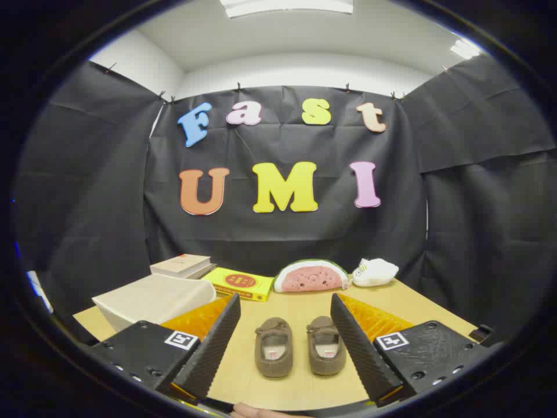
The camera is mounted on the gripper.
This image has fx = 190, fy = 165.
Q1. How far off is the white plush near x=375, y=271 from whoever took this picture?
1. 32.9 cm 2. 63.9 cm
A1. 2.

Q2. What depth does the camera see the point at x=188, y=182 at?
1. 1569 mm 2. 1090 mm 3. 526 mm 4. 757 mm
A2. 2.

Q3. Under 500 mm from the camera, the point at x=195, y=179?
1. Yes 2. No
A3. 2.

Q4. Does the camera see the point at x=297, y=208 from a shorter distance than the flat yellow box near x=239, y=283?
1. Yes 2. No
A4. 2.

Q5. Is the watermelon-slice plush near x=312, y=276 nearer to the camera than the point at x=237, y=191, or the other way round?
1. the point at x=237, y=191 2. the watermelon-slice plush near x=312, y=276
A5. 2.

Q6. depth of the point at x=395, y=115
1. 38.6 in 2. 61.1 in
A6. 1.

